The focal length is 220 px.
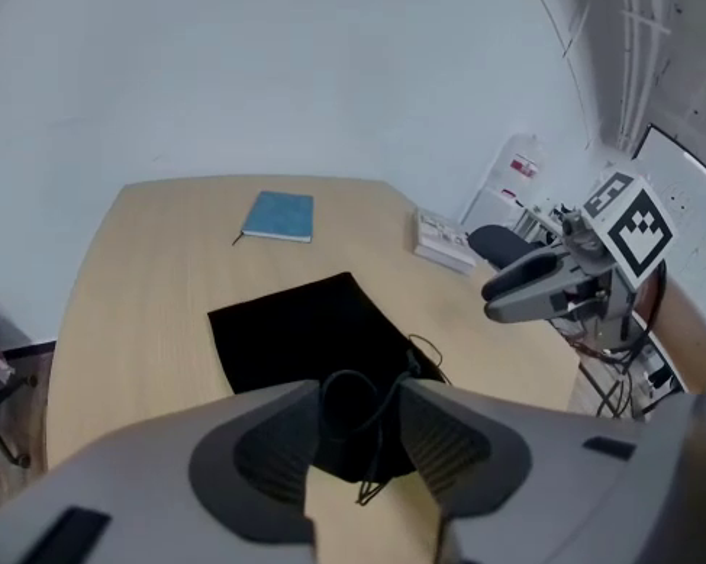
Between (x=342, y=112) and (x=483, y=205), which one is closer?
(x=342, y=112)

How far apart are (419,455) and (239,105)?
2.684 ft

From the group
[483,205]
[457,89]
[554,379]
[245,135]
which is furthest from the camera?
[483,205]

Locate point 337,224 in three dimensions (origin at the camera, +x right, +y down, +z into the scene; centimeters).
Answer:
(-4.2, -15.1, 55.7)

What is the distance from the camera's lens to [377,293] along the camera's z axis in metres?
0.41

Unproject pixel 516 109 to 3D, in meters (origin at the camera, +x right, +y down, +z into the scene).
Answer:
(1.018, -1.081, 0.941)

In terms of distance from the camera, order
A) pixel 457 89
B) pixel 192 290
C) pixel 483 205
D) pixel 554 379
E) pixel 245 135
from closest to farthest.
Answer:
pixel 192 290 → pixel 554 379 → pixel 245 135 → pixel 457 89 → pixel 483 205

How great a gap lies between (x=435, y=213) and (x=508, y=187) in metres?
1.04

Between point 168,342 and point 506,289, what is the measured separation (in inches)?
17.09

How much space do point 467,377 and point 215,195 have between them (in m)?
0.72

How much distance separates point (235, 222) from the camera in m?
0.46

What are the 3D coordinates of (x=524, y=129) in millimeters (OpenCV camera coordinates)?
(1206, -1080, 1104)

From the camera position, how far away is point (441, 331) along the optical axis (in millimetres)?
383

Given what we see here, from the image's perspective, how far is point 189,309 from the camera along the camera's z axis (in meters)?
0.28

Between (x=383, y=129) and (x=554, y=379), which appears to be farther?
(x=383, y=129)

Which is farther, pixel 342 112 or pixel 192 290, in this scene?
pixel 342 112

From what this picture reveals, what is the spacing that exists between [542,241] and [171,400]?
13.382 ft

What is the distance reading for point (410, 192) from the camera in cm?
110.1

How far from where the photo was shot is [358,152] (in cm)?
81.0

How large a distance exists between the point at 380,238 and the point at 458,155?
0.95 metres

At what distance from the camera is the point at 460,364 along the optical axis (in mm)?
338

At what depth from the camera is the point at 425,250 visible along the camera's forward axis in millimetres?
538

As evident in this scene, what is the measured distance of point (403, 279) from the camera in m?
0.46
